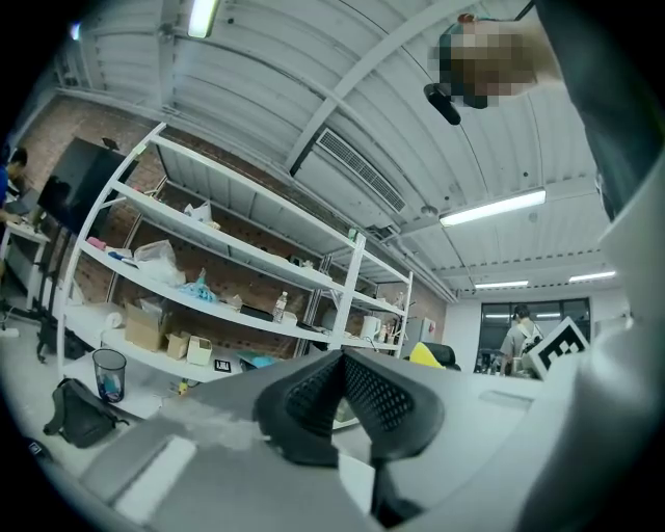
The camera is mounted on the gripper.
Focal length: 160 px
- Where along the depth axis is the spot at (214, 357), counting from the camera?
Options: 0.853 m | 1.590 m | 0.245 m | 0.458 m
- 0.853 m
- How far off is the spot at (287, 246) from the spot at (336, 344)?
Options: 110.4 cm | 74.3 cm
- 110.4 cm
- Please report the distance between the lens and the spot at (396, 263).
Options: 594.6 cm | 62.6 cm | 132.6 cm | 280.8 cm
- 280.8 cm
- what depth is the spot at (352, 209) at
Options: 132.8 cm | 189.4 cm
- 189.4 cm
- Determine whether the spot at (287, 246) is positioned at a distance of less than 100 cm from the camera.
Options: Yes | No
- No
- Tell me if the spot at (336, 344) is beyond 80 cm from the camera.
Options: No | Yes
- Yes
